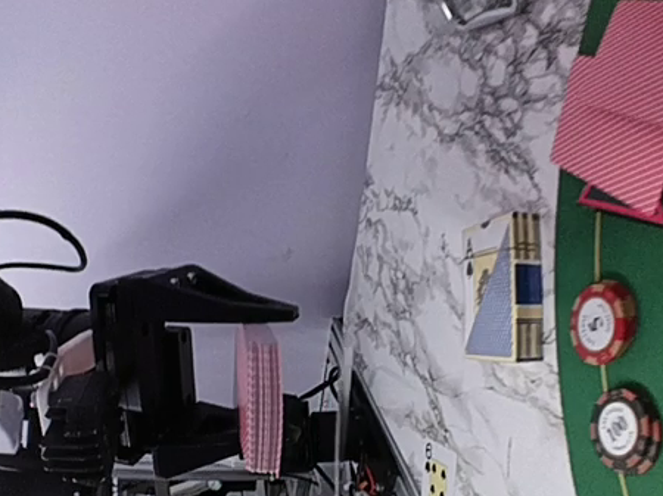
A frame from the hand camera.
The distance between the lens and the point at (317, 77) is 62.9 cm.
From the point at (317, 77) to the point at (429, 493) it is 50.1 cm.
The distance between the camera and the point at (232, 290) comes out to 26.3 cm.
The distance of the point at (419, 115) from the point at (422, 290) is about 17.5 cm.
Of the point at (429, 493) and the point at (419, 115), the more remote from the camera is the point at (419, 115).
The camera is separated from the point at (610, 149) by 22.0 cm.
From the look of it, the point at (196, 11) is 56.6 cm from the camera.
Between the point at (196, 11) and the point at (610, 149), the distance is 52.0 cm.
